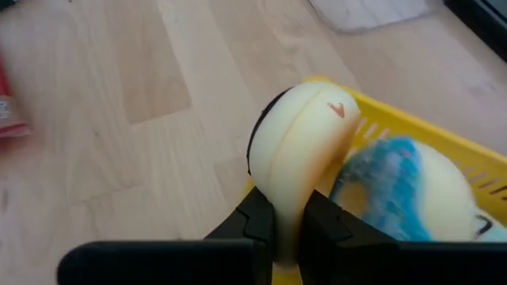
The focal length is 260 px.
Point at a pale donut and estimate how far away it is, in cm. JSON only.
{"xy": [303, 135], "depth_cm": 8.0}
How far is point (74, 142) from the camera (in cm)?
17.8
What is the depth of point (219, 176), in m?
0.18
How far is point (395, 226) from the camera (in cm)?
8.8
